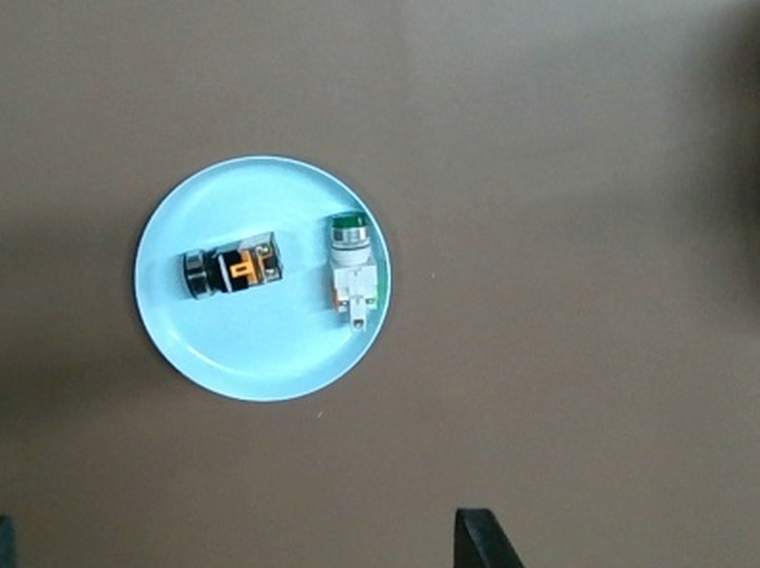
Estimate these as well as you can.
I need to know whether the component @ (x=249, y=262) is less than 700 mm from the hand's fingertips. Yep.
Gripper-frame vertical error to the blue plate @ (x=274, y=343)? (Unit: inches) Down: 1.8 in.
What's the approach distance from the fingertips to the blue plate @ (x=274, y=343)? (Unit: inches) 15.6 in.
